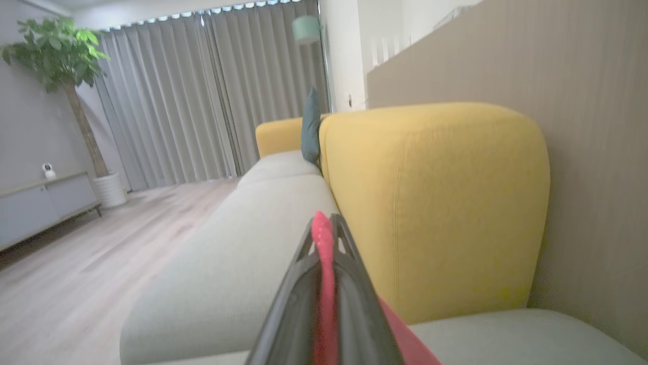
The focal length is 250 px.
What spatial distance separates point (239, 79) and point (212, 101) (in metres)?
0.454

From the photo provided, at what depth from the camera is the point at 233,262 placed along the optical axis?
0.643 m

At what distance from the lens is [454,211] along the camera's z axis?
0.410 meters

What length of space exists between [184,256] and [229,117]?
3104 mm

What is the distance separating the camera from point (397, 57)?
1054 mm

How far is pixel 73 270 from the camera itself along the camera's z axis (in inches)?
59.12

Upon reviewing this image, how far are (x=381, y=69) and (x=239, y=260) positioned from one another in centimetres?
117.9

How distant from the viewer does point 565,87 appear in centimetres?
39.4

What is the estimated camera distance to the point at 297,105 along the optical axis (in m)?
3.415

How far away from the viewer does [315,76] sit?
10.910 ft

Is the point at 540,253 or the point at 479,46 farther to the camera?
the point at 479,46

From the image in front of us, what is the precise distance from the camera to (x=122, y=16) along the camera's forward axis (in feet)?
9.507

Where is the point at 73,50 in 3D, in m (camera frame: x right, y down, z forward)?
(-2.497, -1.516, 2.333)

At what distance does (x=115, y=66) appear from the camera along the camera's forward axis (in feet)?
10.084

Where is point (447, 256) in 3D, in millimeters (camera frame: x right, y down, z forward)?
(215, 94, 436)

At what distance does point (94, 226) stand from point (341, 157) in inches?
104.86

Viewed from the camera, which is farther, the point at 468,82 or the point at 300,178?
the point at 300,178

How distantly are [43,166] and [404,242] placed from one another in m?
3.428

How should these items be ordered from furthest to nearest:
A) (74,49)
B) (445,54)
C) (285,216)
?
(74,49) → (285,216) → (445,54)

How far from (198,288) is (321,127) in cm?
134.0

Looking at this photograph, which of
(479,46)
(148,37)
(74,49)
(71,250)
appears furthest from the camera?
(148,37)

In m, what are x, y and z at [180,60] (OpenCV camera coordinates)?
(-1.837, -1.818, 3.124)

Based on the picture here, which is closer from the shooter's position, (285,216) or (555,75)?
(555,75)
